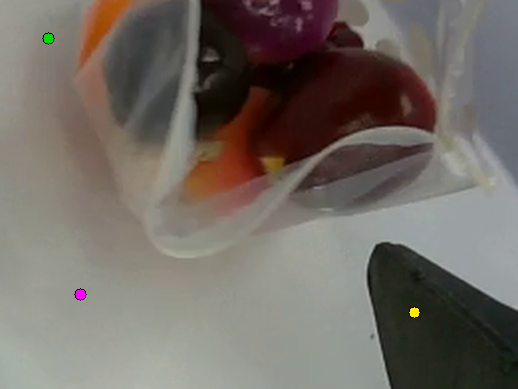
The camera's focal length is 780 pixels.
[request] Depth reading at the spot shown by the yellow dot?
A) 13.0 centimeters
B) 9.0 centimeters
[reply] A)
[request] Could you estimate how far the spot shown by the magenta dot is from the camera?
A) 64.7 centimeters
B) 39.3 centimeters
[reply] B)
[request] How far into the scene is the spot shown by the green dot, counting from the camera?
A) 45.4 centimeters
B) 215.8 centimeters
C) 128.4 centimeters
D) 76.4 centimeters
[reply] A)
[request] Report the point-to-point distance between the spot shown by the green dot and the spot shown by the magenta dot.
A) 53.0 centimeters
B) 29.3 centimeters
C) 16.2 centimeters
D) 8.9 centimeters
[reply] C)
